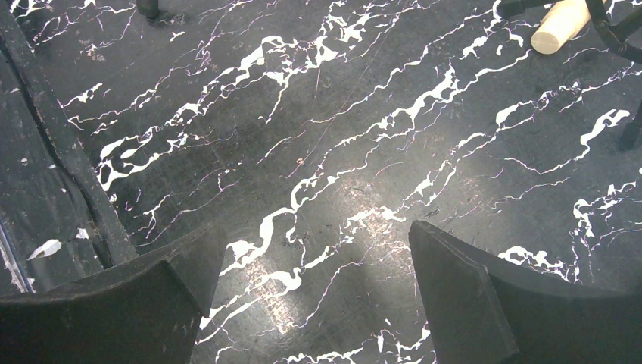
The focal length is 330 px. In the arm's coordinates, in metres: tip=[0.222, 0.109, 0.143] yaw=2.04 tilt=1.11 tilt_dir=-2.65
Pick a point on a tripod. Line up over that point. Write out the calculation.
Tripod: at (614, 34)
Going straight down, the gripper lands at: (324, 245)
Gap right in the image ≈ 0.252 m
Gap up in the image ≈ 0.173 m
Image right, in the arm's axes = (cos(yaw), sin(yaw)) = (cos(2.04), sin(2.04)) = (-0.452, 0.892)
Image up, in the arm's axes = (-sin(yaw), cos(yaw)) = (-0.892, -0.452)
Move = gap right · image right + gap up · image up = 0.252 · (-0.452, 0.892) + 0.173 · (-0.892, -0.452) = (-0.268, 0.147) m
New position = tip + move = (0.222, 0.109) + (-0.268, 0.147) = (-0.046, 0.256) m
Length of the move = √((-0.268)² + 0.147²) = 0.306 m
Lined up already (within 0.02 m)? 0.306 ≥ 0.02, so no
